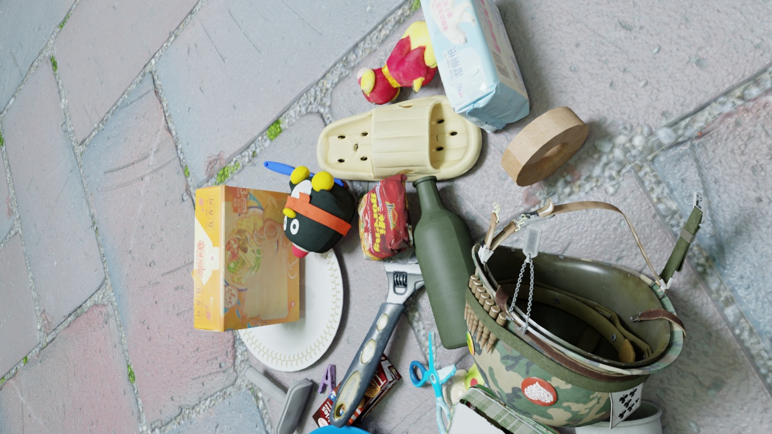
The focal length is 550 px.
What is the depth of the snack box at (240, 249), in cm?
79.9
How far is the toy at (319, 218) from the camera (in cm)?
76.8
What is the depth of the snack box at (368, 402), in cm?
76.6
